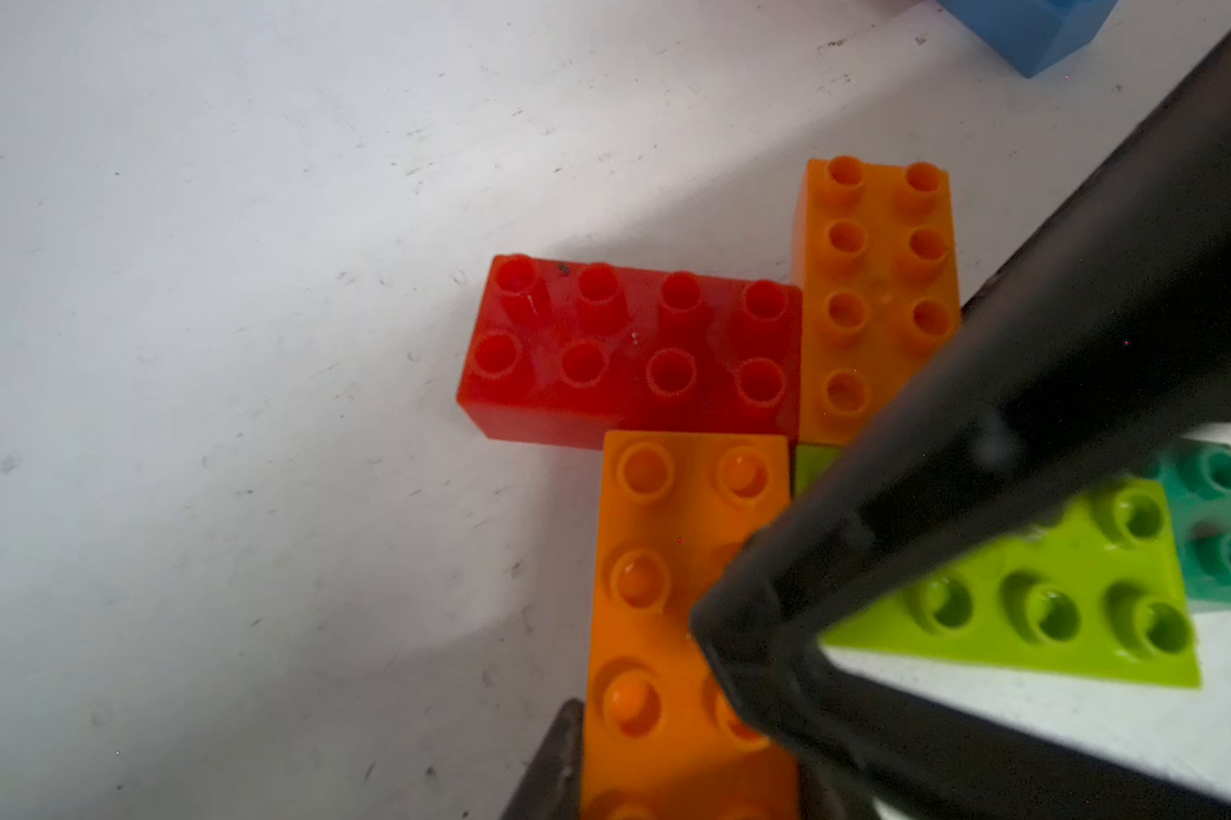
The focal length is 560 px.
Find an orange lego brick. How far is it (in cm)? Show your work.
Position in the image: (875, 228)
Endpoints: (802, 302), (959, 296)
Size in the image = sqrt((959 - 802)^2 + (302 - 296)^2) = 157 px
Actual size ≈ 3.1 cm
Depth = focal length * actual size / size in the image = 560 * 3.1 / 157 = 11.1 cm
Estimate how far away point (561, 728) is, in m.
0.085
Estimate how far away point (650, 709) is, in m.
0.082
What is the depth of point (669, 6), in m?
0.200
